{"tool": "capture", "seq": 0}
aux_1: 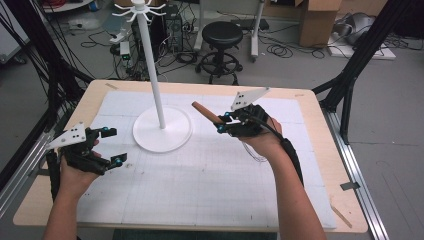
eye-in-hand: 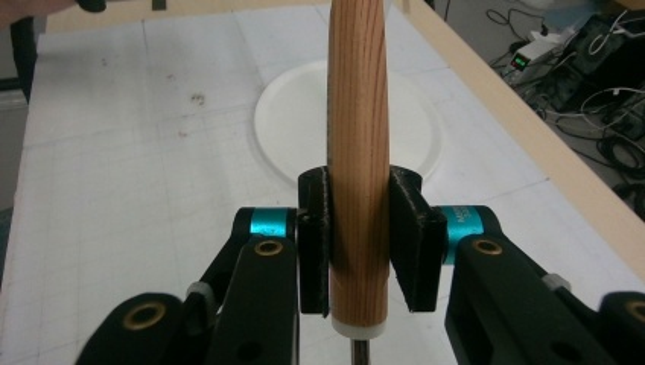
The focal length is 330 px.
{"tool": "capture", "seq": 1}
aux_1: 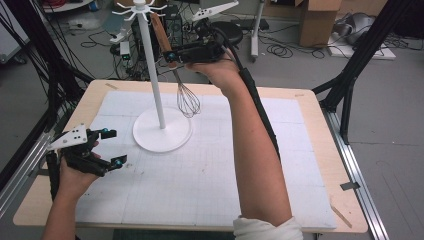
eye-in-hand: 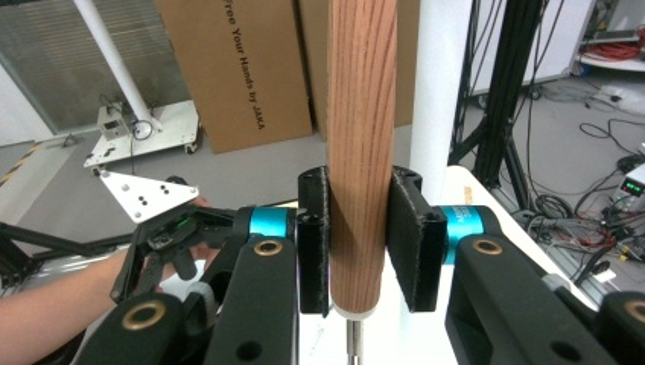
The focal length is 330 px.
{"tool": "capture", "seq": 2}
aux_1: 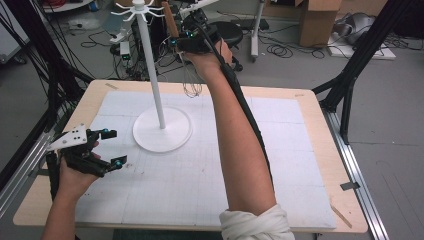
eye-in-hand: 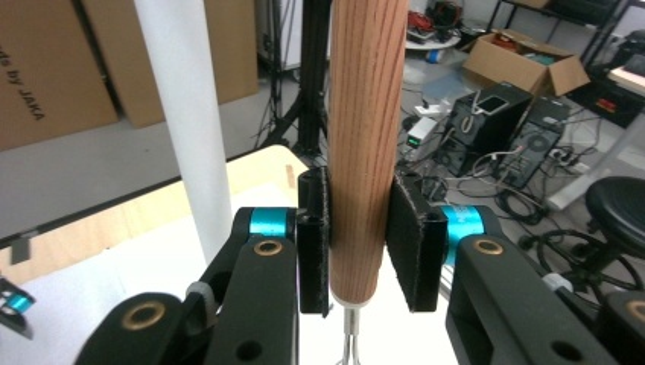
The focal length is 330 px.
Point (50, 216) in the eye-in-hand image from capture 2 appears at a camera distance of 47 in.
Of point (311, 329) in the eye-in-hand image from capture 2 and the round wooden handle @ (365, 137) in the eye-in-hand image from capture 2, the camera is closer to the round wooden handle @ (365, 137) in the eye-in-hand image from capture 2.
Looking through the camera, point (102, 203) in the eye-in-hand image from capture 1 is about 70 in away.
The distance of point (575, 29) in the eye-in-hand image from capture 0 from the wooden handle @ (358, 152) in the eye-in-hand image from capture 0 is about 91 in.
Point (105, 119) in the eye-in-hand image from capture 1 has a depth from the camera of 81 in.
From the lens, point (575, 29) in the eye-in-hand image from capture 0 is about 69 in away.
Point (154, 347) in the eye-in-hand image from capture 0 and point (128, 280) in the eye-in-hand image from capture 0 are 10 in apart.
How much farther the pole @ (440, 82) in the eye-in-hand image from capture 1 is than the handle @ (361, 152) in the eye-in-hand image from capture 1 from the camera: 2 in.
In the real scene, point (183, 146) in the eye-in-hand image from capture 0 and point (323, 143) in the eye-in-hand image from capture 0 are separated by 6 in, point to point.
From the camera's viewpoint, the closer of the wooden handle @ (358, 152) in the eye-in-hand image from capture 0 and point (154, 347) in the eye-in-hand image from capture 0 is point (154, 347) in the eye-in-hand image from capture 0.
